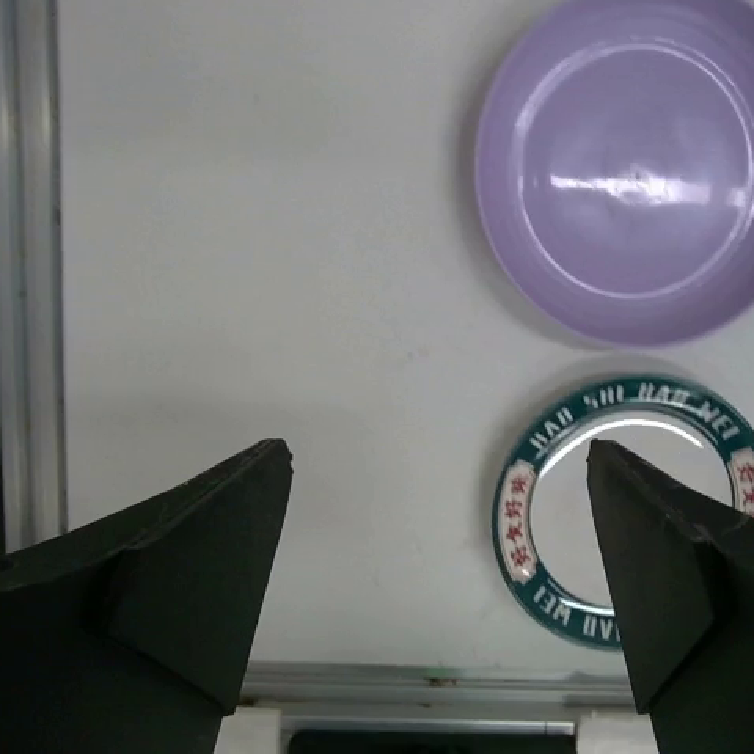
Input: If a marble started at the plain lavender round plate at [651, 145] and rolled straight toward the left edge of the photo, would it cross the photo's centre line?
Output: yes
Input: The metal strip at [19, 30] would end up on which side, left or right, if the picture were turned through 360°?
Output: left
Input: Is the horizontal gap from the metal strip to the left edge bigger than half the image width?
Output: no
